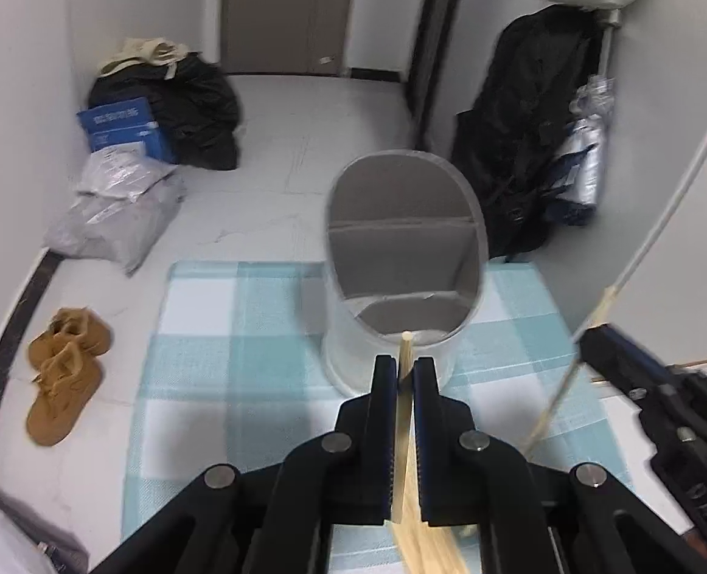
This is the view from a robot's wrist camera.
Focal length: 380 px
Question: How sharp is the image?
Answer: The image is a little soft and blurry, especially in the background.

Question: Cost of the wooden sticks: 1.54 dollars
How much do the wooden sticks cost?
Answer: The wooden sticks cost 1.54 dollars.

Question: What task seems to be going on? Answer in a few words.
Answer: Putting wooden sticks into a holder

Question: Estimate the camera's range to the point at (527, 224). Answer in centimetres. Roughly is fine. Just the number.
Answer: 53

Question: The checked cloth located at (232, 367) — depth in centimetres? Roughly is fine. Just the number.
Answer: 32

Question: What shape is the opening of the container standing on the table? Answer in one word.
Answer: Oval

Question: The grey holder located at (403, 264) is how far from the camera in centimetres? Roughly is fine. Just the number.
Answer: 26

